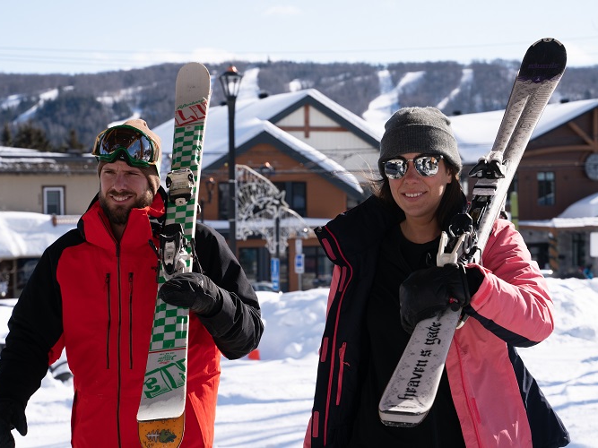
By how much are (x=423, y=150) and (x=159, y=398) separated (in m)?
1.12

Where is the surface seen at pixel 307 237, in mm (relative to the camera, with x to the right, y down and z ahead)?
(301, 466, 25451)

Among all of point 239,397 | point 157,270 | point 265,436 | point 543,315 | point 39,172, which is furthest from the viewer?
point 39,172

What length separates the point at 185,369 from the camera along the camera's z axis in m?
2.48

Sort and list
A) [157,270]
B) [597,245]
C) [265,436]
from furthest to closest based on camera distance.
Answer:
[597,245] > [265,436] > [157,270]

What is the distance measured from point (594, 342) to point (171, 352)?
24.2 feet

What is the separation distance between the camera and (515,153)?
8.60ft

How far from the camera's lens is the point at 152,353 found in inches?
97.6

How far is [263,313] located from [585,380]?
4685mm

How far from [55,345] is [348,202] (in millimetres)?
26771

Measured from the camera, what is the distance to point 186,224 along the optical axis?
2.67 metres

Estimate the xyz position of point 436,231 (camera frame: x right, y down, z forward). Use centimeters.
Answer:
(43, 2, 237)

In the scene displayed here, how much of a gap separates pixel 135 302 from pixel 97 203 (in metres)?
0.42

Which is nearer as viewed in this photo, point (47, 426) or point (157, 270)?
point (157, 270)

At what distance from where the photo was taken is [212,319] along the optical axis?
2489 millimetres

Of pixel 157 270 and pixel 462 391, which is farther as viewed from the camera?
pixel 157 270

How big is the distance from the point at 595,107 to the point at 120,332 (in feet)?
105

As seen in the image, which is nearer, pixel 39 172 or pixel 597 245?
pixel 597 245

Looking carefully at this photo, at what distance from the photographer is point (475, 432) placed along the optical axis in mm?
2089

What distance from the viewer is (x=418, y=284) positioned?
1.99 m

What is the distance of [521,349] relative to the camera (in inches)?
302

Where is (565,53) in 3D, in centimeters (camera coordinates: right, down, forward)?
(101, -65, 286)

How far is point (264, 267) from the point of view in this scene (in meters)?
28.0
